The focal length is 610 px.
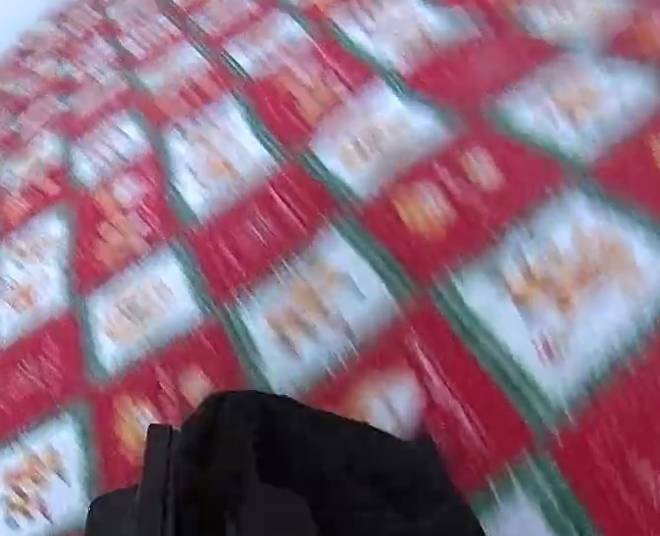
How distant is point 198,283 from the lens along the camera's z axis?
14.94 inches

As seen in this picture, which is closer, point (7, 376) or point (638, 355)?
point (638, 355)

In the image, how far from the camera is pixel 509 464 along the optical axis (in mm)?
192

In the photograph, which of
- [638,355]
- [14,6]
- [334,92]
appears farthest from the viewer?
[14,6]

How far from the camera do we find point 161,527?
8.4 centimetres

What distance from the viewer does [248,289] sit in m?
0.353

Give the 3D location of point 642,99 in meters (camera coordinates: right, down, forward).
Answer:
(0.172, -0.087, 0.283)

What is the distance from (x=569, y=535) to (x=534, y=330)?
3.37 inches

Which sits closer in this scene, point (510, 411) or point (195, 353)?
point (510, 411)

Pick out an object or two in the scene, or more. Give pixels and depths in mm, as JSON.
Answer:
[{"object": "quilt", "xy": [476, 197], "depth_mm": 305}]

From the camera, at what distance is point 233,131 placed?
1.623ft

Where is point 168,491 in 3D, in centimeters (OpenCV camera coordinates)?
(-2.6, 3.8, 9.4)

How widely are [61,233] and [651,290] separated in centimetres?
47.0

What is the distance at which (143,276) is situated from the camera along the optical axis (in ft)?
1.350

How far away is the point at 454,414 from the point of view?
220mm

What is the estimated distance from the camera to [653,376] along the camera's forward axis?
0.179m

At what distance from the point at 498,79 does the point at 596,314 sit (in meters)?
0.214

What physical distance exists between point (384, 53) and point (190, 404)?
31.9 cm
